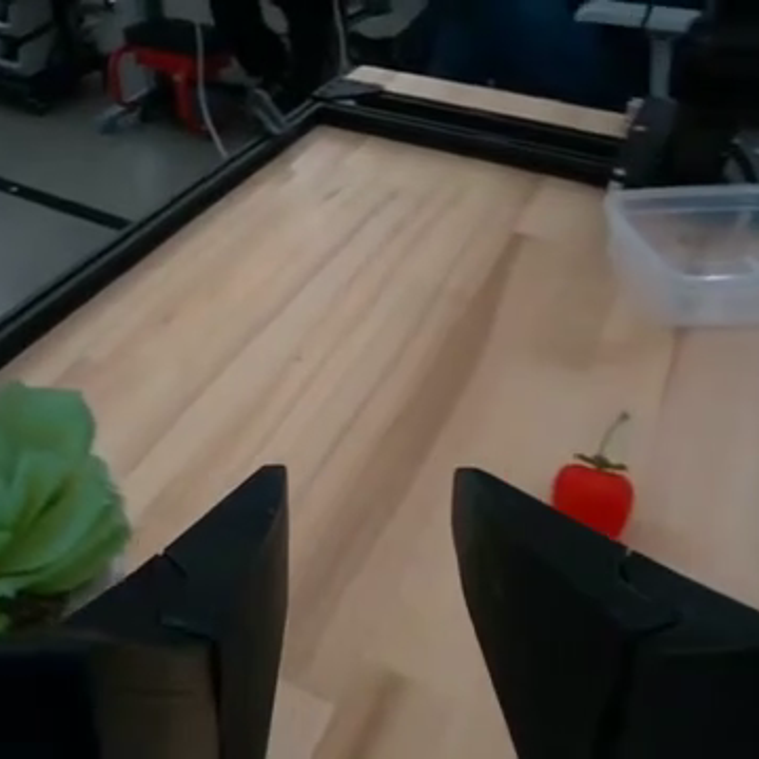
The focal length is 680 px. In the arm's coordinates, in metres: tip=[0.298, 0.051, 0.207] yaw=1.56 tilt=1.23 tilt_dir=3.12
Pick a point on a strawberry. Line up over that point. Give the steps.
Strawberry: at (591, 496)
Spot straight below the gripper: below the picture
Error right in the picture ≈ 0.136 m
Error up in the picture ≈ 0.156 m
Picture right, in the arm's axes = (cos(yaw), sin(yaw)) = (cos(1.56), sin(1.56)) = (0.011, 1.000)
Picture up, in the arm's axes = (-sin(yaw), cos(yaw)) = (-1.000, 0.011)
Move = error right × picture right + error up × picture up = 0.136 × (0.011, 1.000) + 0.156 × (-1.000, 0.011) = (-0.155, 0.138) m
Target = tip + move = (0.298, 0.051) + (-0.155, 0.138) = (0.143, 0.189) m
Length of the move = √((-0.155)² + 0.138²) = 0.208 m
Lined up already (within 0.02 m)? 0.208 ≥ 0.02, so no
